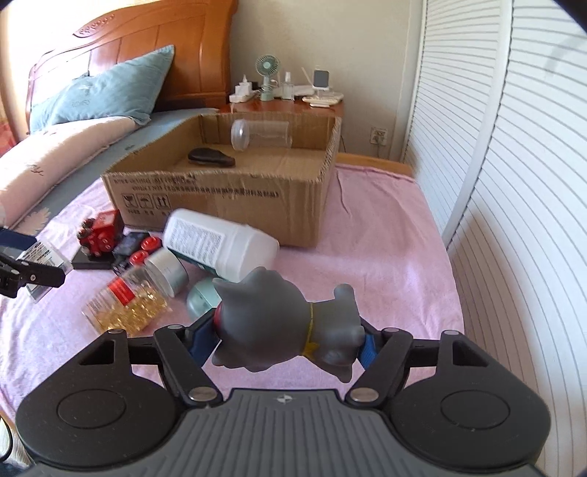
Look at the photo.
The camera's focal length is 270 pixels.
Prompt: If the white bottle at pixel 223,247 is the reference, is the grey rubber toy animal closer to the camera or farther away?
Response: Closer.

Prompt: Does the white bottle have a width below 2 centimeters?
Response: No.

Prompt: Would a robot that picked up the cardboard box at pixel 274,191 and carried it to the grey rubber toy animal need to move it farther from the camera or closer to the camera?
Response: Closer.

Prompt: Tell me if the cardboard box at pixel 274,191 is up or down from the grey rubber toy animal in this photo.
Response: Up.

